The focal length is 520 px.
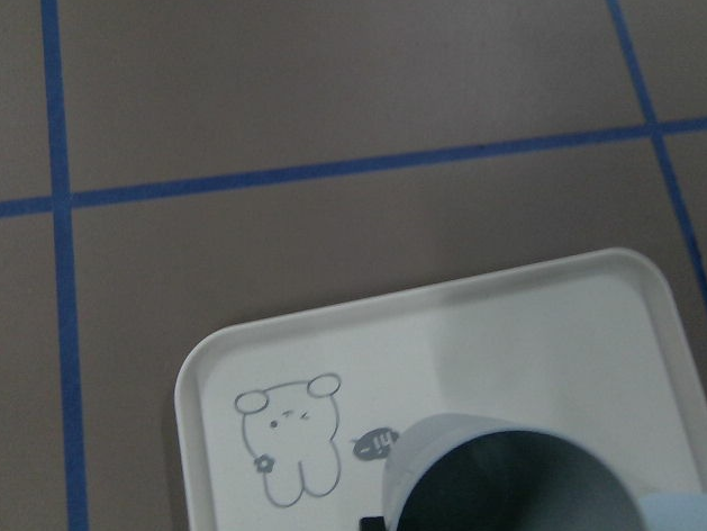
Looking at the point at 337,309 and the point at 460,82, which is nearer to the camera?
the point at 337,309

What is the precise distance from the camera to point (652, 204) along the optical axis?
36.5 centimetres

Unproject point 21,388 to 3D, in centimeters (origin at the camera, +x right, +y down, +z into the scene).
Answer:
(-17.8, 6.6, 27.9)

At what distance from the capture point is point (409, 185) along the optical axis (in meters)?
0.341

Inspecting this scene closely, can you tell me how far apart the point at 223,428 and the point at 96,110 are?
207 millimetres

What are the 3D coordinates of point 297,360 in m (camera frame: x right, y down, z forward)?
(-0.033, 0.055, 0.303)

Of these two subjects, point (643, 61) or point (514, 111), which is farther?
point (643, 61)

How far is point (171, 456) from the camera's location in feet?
0.924

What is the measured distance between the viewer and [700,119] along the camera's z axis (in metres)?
0.389

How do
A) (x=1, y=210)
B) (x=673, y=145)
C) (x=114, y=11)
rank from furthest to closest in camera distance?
(x=673, y=145) > (x=114, y=11) > (x=1, y=210)

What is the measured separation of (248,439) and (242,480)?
2.2 cm

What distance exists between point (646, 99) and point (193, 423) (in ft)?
1.253

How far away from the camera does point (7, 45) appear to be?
0.324 meters

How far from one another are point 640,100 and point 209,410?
0.366m

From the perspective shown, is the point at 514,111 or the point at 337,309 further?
the point at 514,111

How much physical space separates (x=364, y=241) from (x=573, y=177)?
6.12 inches

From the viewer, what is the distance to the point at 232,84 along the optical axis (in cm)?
34.0

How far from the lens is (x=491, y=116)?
0.363m

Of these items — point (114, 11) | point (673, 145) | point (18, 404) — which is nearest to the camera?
point (18, 404)

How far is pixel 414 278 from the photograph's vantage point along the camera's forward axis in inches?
12.86

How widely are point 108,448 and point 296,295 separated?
13.0 centimetres

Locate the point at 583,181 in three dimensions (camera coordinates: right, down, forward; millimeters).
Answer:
(159, -58, 361)

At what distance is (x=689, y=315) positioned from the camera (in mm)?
349
